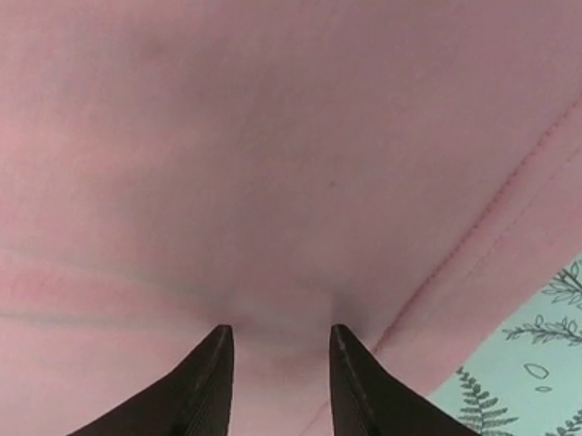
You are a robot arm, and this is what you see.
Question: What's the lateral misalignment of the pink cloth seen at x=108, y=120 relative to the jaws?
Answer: 3.2cm left.

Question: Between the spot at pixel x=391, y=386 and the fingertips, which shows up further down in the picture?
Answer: The spot at pixel x=391, y=386.

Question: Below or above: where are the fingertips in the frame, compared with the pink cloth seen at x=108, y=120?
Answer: Below.

